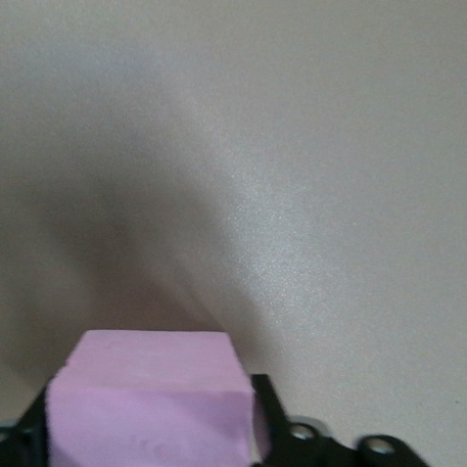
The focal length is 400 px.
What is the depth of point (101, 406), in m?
0.116
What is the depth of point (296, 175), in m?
0.168
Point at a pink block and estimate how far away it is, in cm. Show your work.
Pixel: (149, 408)
Opposite edges: (47, 410), (250, 410)
Span in the image = 250 - 47 = 203 px
True span ≈ 6.0 cm
Distance from the camera = focal length · true span / span in the image = 400 · 6.0 / 203 = 11.8 cm
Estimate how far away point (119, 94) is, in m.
0.164
